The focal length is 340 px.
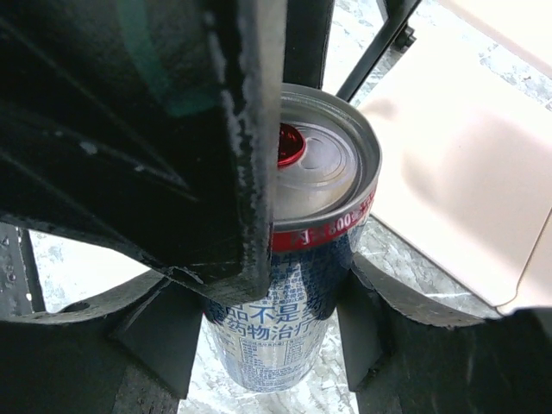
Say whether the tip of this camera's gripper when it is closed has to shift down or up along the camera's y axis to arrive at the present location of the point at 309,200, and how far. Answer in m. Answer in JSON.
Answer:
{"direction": "up", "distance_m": 0.019}

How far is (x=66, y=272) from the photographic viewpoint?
29.1cm

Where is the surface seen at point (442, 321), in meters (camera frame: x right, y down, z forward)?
(0.029, 0.021, 0.061)

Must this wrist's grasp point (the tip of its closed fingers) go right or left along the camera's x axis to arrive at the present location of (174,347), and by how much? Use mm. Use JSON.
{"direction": "left", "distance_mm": 27}

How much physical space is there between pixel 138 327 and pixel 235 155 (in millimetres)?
58

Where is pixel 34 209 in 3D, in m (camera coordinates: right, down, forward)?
(-0.035, 0.001, 0.047)

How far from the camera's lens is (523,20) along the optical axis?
150 millimetres

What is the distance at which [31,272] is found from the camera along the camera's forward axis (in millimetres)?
286

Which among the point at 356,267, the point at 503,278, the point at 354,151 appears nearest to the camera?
the point at 354,151

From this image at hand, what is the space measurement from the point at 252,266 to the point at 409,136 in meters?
0.347

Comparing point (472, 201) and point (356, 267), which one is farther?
point (472, 201)

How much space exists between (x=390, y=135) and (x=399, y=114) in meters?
0.032

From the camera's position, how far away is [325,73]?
0.410 m

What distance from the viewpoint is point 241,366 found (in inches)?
5.19

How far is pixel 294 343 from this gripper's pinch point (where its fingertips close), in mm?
45

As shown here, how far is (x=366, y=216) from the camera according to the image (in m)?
0.082

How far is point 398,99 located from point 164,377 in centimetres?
36.8

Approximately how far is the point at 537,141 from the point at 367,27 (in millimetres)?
252

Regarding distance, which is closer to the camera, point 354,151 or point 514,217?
point 354,151

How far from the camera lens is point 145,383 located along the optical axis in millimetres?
81

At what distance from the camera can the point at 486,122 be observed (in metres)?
0.385

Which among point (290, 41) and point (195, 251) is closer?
point (195, 251)

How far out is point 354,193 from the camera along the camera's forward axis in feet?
0.248

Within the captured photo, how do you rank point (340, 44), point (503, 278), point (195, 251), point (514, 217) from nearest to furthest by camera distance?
point (195, 251), point (503, 278), point (514, 217), point (340, 44)

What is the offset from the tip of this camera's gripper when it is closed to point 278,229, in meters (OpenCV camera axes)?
(0.004, -0.013, -0.080)

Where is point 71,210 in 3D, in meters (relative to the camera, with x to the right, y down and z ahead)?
(-0.030, 0.001, 0.048)

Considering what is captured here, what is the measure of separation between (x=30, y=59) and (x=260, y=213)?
29mm
